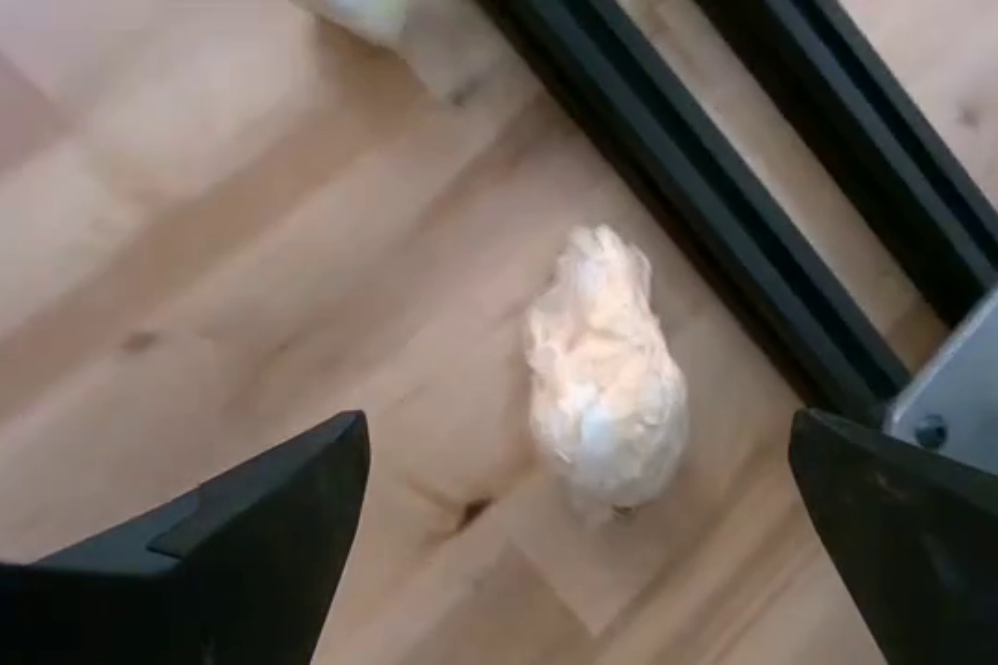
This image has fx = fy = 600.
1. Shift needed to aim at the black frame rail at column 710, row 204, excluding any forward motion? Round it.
4 cm to the right; 3 cm up.
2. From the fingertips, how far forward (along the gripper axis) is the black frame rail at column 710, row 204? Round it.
7 cm.
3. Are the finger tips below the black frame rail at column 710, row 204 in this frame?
Yes.
